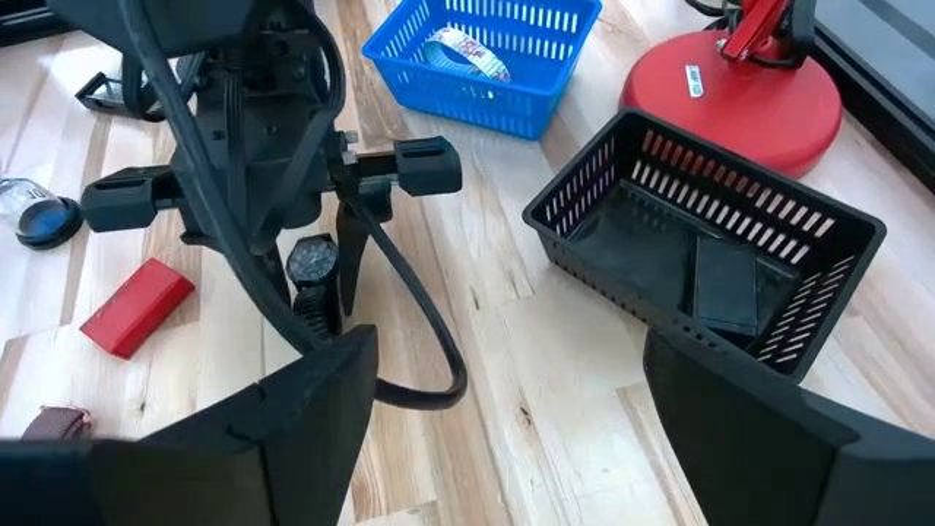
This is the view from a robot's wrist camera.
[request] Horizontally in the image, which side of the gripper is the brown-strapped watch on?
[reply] Left
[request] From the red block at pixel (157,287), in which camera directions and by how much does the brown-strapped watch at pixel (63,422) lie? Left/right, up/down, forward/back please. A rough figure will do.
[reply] Left by 0.02 m, down by 0.07 m and back by 0.05 m
